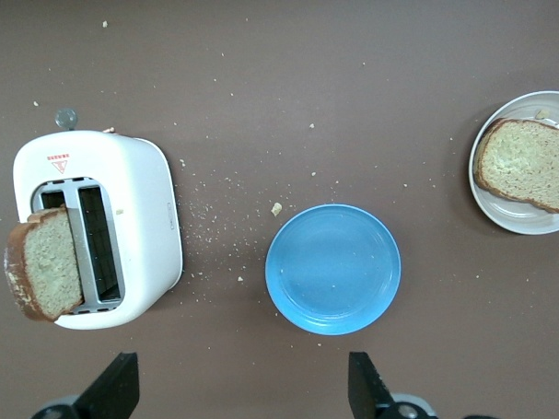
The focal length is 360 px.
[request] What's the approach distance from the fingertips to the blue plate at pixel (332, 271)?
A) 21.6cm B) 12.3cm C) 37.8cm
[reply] C) 37.8cm
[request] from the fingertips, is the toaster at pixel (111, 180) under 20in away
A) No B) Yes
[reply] B) Yes
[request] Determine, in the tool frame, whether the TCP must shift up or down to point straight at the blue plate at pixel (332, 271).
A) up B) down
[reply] B) down
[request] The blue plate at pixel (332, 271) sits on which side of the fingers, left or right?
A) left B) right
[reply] B) right
